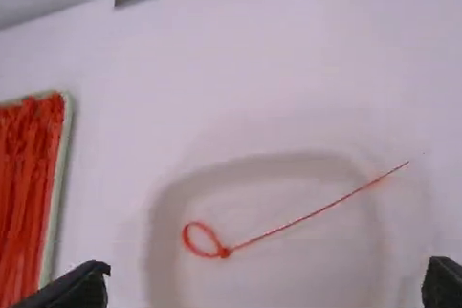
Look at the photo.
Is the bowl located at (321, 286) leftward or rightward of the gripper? Right, no doubt.
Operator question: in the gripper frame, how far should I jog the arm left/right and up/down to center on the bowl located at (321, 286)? The gripper should go 4.1 centimeters right and 14.7 centimeters down.
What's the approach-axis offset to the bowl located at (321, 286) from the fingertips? Estimated 13.6 centimeters.
